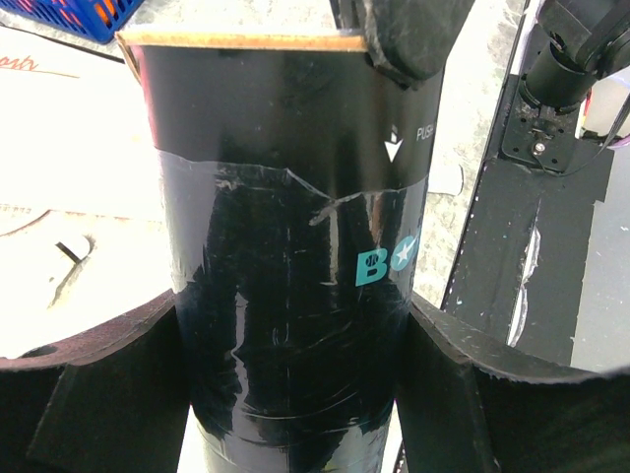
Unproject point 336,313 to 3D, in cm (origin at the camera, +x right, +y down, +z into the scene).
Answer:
(0.5, 1.6, 8.3)

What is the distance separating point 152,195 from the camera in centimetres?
39.0

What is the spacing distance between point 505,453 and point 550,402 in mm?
20

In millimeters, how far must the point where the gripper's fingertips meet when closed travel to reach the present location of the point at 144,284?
288

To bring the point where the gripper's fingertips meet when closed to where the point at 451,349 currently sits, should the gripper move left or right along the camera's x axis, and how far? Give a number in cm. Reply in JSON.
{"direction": "right", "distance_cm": 3.5}

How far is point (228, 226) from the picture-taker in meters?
0.074

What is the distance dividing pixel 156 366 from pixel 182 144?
5.8cm

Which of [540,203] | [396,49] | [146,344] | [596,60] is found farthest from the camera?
[540,203]

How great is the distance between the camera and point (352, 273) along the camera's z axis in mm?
80

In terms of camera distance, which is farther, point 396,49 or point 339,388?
point 339,388

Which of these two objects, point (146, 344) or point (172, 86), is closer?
point (172, 86)

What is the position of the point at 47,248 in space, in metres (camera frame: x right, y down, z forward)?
(-0.281, 0.010, 0.402)

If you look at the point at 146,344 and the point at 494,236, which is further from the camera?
the point at 494,236

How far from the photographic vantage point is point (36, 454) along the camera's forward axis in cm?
6.0

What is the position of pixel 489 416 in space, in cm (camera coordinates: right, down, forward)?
(2.8, 2.8, 6.1)

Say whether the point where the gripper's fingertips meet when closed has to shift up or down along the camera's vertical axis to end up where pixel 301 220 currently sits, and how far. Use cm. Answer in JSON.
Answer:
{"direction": "up", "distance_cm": 2.1}

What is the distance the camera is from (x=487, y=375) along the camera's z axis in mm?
62

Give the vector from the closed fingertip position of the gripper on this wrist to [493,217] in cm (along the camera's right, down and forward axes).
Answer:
(18.9, -4.0, 24.0)

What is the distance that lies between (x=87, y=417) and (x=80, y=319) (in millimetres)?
363

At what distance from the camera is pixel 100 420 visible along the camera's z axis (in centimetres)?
7.3

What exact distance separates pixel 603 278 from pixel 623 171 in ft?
0.406

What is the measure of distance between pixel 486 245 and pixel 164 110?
1.207 ft

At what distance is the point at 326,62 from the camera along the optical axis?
6.0 centimetres

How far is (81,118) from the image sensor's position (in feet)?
1.351

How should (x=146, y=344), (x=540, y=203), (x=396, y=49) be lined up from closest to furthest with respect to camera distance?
(x=396, y=49)
(x=146, y=344)
(x=540, y=203)

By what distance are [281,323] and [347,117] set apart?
0.143 ft

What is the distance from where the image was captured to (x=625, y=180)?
0.395 m
